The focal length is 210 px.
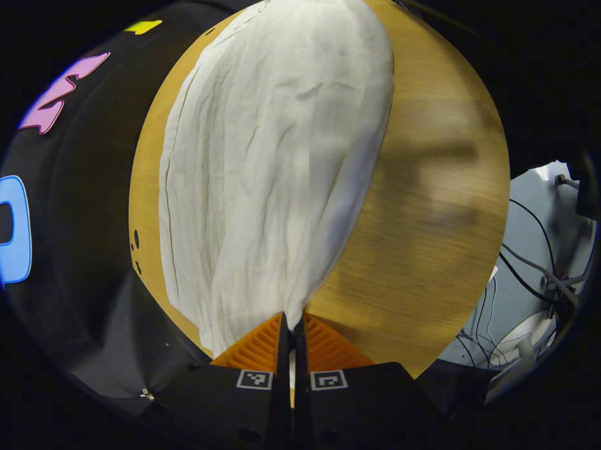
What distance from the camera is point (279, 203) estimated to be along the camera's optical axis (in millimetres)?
139

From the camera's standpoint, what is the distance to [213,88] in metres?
0.175

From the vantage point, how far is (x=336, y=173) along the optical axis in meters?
0.113

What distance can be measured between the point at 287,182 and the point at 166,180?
22.5cm

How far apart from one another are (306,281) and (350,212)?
0.060 meters

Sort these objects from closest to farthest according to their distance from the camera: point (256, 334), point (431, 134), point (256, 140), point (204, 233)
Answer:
point (431, 134) < point (256, 334) < point (256, 140) < point (204, 233)

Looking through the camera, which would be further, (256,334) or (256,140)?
(256,140)

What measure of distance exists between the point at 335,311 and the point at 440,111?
16.0cm

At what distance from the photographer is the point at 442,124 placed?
7.7cm

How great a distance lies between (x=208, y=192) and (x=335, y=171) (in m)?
0.136

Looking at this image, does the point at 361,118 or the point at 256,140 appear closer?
the point at 361,118

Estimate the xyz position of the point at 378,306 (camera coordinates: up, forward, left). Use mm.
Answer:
(-57, 110, -49)

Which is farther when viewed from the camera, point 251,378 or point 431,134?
point 431,134

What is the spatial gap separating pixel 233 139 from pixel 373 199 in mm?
136

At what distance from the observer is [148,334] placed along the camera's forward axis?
0.457 m

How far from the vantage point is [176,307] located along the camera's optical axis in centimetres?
29.0

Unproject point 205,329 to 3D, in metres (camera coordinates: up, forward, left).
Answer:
(-0.170, 0.231, 0.137)

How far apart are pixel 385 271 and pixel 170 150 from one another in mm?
317

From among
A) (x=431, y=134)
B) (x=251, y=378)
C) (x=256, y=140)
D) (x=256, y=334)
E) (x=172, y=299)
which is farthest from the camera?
(x=172, y=299)

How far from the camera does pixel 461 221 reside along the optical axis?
0.081 metres

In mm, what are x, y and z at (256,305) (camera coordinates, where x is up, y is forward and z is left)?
(-81, 163, 39)

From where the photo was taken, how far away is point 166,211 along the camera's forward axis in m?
0.252

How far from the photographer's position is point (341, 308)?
0.407 ft
